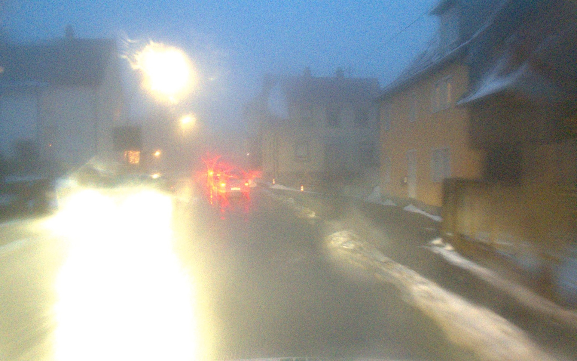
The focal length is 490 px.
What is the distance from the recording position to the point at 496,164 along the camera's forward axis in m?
15.8

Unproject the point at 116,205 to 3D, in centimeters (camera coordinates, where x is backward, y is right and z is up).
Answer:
(-1173, -428, -63)

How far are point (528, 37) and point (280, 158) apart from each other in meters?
34.2

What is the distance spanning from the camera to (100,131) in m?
38.4

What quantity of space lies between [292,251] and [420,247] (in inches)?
115

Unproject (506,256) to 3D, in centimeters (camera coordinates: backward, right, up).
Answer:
(-834, 367, -129)

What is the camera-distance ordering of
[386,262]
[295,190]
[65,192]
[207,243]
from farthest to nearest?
1. [295,190]
2. [65,192]
3. [207,243]
4. [386,262]

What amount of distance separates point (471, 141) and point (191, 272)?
12762mm

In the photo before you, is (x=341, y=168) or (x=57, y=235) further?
(x=341, y=168)

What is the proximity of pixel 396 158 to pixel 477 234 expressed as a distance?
1746cm

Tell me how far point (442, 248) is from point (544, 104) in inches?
213

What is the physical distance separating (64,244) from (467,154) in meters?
13.4

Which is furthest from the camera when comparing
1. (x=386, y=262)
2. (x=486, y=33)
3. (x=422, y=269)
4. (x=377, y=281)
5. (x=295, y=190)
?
(x=295, y=190)

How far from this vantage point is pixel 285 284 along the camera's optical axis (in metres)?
7.09

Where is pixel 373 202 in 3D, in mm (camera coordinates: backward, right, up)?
(-30000, 4933, -1448)

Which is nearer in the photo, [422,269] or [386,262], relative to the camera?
[422,269]

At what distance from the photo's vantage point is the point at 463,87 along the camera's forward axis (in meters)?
17.8

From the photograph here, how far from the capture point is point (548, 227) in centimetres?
661

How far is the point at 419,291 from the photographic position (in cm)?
665

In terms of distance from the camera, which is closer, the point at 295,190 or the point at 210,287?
the point at 210,287

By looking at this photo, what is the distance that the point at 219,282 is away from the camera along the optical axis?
6.86 metres

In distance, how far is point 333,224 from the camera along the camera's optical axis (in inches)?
600

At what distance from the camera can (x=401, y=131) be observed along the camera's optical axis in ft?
84.4
